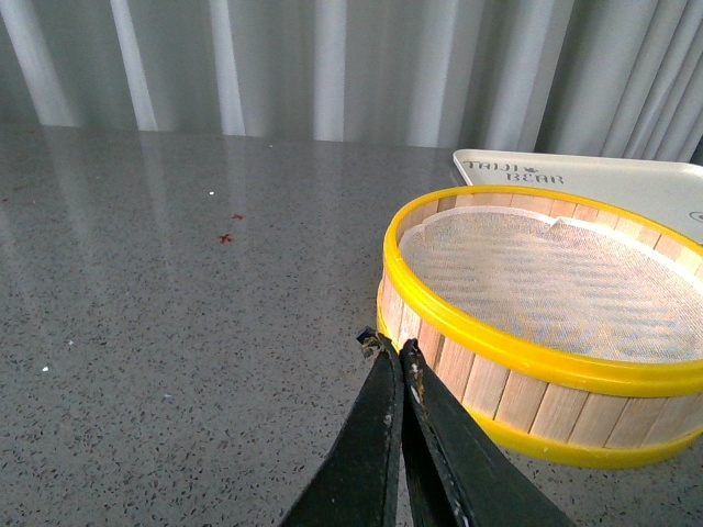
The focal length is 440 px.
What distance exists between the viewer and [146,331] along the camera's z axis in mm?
292

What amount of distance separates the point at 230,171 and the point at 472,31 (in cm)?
38.5

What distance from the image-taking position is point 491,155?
26.41 inches

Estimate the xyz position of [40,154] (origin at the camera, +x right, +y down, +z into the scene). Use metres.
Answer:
(-0.430, -0.161, 0.602)

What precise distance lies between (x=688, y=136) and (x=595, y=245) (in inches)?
19.03

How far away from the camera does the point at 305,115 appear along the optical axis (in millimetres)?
696

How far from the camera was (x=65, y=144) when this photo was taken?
0.646m

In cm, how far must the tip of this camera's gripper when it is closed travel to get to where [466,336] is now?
12.0

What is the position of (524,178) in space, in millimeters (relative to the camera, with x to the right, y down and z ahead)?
(242, -128, 607)

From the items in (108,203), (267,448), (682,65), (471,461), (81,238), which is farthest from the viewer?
(682,65)

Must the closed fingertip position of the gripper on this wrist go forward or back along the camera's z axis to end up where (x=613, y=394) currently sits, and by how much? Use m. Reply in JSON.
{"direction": "forward", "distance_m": 0.092}

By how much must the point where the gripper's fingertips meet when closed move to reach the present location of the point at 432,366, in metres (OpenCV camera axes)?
(0.036, 0.031, 0.137)

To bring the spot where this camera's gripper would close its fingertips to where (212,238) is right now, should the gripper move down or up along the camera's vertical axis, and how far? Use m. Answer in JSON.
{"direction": "up", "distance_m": 0.051}

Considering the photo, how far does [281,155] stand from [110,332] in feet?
1.364

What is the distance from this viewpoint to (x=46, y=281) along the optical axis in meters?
0.339

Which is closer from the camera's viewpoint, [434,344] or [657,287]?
[434,344]

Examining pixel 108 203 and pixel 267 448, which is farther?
pixel 108 203

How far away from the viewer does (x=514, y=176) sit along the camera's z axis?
2.015 feet

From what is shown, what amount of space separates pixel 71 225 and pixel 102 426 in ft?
0.891

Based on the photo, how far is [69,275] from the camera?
13.73 inches

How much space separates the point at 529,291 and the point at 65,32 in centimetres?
72.7

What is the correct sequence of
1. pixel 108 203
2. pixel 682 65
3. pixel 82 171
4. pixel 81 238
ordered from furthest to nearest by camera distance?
pixel 682 65
pixel 82 171
pixel 108 203
pixel 81 238

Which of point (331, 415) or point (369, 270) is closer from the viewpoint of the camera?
point (331, 415)

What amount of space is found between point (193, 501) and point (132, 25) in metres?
0.644

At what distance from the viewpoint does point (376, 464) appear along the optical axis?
0.064 meters

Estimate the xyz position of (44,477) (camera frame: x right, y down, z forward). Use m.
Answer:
(-0.143, 0.097, 0.204)

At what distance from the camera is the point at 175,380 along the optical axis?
25.6 cm
